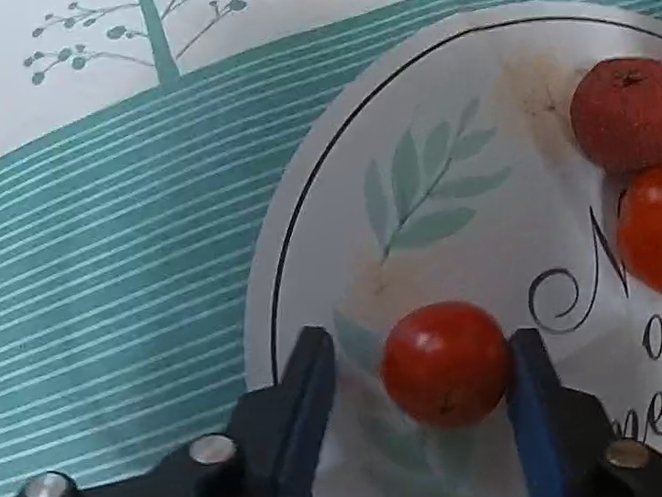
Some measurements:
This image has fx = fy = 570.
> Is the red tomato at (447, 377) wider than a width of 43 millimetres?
No
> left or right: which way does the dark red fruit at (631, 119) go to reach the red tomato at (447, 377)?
Left
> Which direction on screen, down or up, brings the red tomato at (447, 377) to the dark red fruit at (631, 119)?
Up
